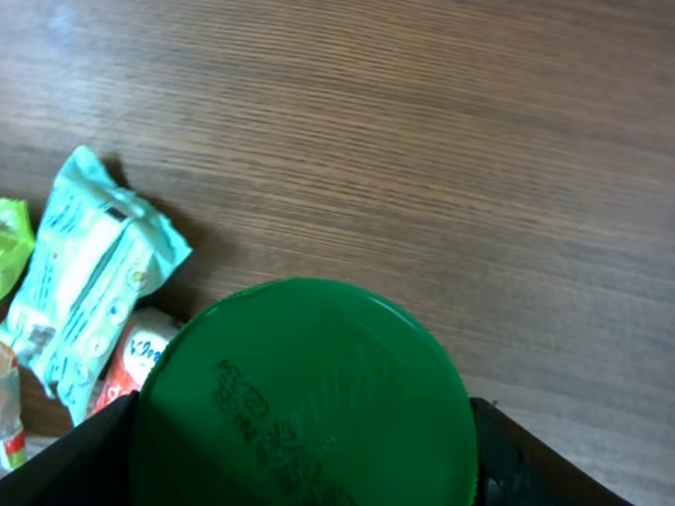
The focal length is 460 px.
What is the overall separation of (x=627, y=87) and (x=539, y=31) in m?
0.05

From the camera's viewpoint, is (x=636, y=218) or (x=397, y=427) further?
(x=636, y=218)

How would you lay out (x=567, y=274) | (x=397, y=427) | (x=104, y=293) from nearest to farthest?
(x=397, y=427), (x=104, y=293), (x=567, y=274)

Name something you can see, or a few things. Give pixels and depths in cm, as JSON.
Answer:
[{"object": "green-lidded tub", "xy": [304, 394], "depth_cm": 8.0}]

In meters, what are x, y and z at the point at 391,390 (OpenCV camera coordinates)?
(0.009, 0.024, 0.082)

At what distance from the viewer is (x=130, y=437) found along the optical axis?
3.20 inches

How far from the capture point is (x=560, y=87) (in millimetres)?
233

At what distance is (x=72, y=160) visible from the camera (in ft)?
0.71

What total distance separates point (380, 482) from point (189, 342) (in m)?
0.04

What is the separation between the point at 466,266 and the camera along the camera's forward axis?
246 mm

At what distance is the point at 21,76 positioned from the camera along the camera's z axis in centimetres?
22.4

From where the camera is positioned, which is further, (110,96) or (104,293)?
(110,96)

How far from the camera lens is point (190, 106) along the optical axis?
0.751ft

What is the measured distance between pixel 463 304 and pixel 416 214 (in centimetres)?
5.5

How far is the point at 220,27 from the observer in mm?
223

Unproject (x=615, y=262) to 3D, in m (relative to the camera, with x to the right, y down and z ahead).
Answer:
(0.144, 0.005, 0.247)

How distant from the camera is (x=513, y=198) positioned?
24.1cm
